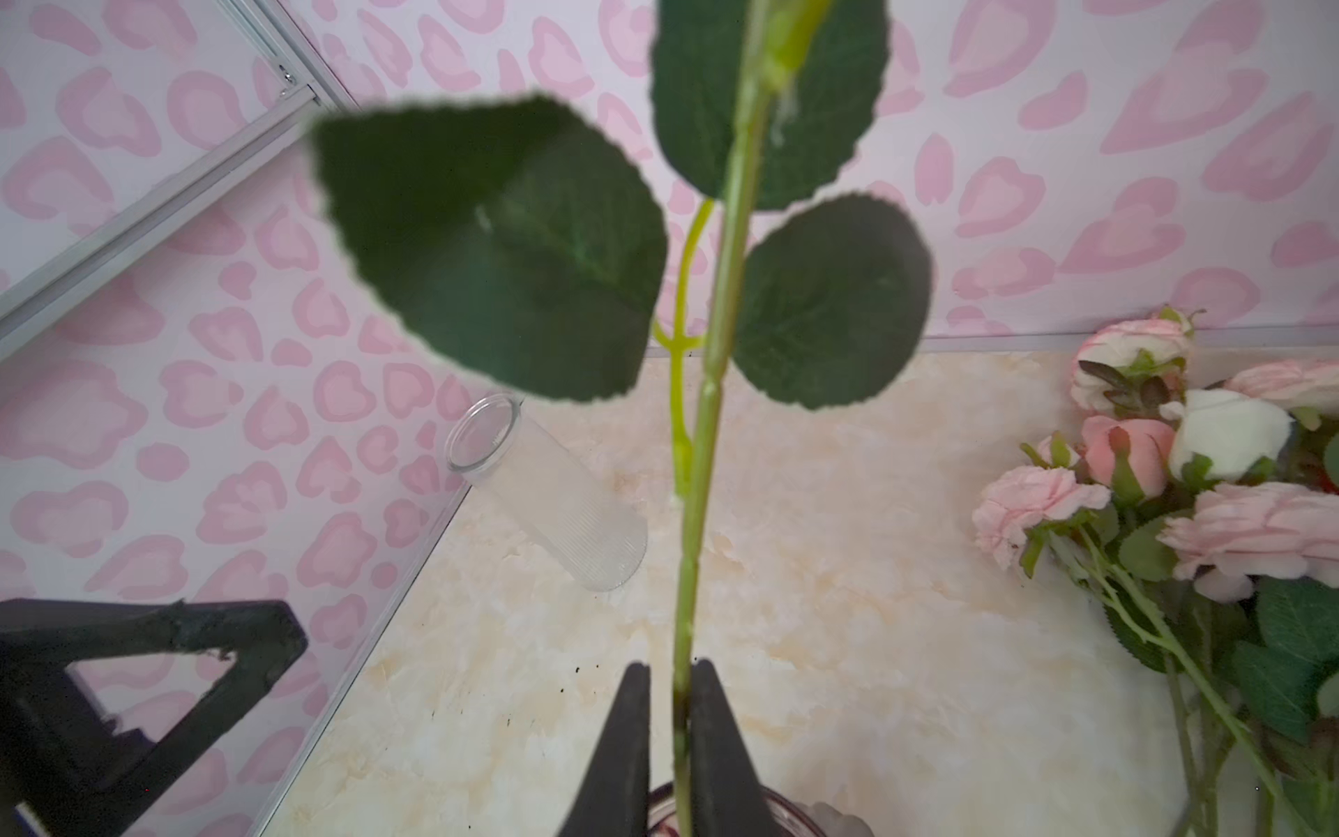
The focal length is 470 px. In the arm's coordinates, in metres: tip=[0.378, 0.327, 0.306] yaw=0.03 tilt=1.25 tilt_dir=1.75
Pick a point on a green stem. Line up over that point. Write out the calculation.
Green stem: pixel (732, 268)
Where the gripper would land: (857, 817)
Gap right in the image ≈ 0.038 m (as if seen from straight overhead; perspective puts the point's pixel left of the landing spot)
Gap up in the image ≈ 0.035 m
Image right, in the arm's axes = (cos(yaw), sin(yaw)) = (cos(0.03), sin(0.03)) = (1.000, 0.030)
Image up, in the arm's axes = (-sin(yaw), cos(yaw)) = (-0.030, 1.000)
Move = gap right × image right + gap up × image up = 0.038 × (1.000, 0.030) + 0.035 × (-0.030, 1.000) = (0.037, 0.036) m
Target = tip + move = (0.378, 0.327) + (0.037, 0.036) = (0.415, 0.363) m
Length of the move = √(0.037² + 0.036²) = 0.052 m
Lined up to begin with (within 0.02 m)? 0.052 ≥ 0.02, so no
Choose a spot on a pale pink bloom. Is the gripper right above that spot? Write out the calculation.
Pale pink bloom: pixel (1034, 495)
Where the gripper would land: (857, 817)
Gap right in the image ≈ 0.156 m
Gap up in the image ≈ 0.139 m
Image right, in the arm's axes = (cos(yaw), sin(yaw)) = (cos(0.03), sin(0.03)) = (1.000, 0.030)
Image up, in the arm's axes = (-sin(yaw), cos(yaw)) = (-0.030, 1.000)
Move = gap right × image right + gap up × image up = 0.156 × (1.000, 0.030) + 0.139 × (-0.030, 1.000) = (0.152, 0.144) m
Target = tip + move = (0.378, 0.327) + (0.152, 0.144) = (0.530, 0.471) m
Length of the move = √(0.152² + 0.144²) = 0.209 m
Lined up (within 0.02 m)? 0.209 ≥ 0.02, so no
